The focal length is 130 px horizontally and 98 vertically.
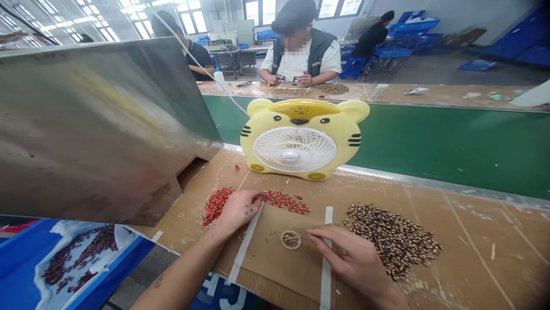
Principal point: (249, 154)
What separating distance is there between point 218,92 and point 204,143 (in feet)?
2.60

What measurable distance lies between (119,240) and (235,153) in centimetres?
60.0

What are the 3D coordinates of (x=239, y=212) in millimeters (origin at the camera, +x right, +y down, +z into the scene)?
(-20, 158, 277)

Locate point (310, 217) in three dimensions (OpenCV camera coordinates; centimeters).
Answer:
(15.1, 20.6, 33.1)

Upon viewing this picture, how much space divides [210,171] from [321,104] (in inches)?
15.82

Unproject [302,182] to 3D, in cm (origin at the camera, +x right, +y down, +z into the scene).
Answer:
(16.2, 11.3, 40.5)

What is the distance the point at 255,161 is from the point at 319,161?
16.3 centimetres

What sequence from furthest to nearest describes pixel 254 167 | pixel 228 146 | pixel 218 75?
pixel 218 75 > pixel 228 146 > pixel 254 167

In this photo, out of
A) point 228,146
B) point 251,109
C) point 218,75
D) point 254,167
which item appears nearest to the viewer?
point 251,109

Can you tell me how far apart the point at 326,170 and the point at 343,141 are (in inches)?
4.79

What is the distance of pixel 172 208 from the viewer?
38.7cm

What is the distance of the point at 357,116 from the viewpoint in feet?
0.73

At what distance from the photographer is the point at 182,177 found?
470 mm

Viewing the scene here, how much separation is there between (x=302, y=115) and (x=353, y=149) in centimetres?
14.5

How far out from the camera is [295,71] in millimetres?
1018

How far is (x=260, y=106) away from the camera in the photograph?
0.827ft

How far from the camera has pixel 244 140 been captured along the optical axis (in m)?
0.33

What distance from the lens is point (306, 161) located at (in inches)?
12.52

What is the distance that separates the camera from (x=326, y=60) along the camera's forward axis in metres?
0.93

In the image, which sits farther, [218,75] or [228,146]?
[218,75]

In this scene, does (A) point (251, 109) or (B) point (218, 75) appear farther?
(B) point (218, 75)

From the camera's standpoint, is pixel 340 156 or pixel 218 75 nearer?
pixel 340 156

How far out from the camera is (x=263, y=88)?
3.363 feet
